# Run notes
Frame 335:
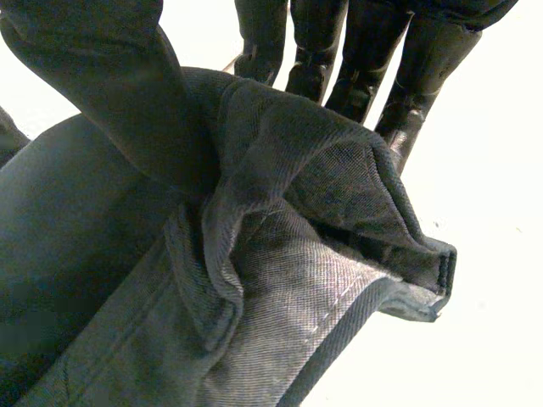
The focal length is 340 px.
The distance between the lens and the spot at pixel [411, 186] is 25 in.
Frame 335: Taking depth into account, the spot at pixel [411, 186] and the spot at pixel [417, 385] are 14 in apart.
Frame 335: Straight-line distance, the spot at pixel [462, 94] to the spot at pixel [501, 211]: 9 in.
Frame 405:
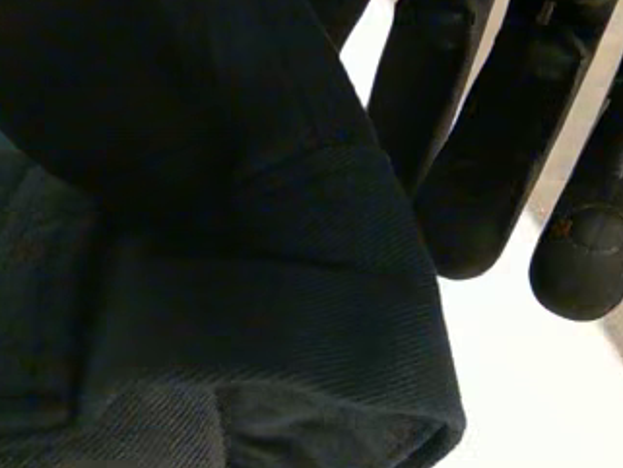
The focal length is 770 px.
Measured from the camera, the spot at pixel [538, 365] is 21 in away.
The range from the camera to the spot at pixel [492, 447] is 17 in.
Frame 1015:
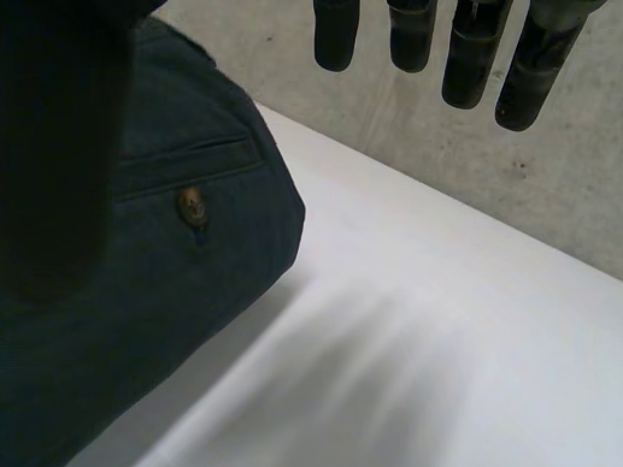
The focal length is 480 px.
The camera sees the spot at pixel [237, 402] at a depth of 9 in.
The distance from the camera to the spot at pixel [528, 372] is 13 in.
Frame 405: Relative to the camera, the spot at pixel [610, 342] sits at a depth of 26 in.
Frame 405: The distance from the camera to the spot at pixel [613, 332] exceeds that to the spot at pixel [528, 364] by 5 in.
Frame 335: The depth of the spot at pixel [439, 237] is 23 in.
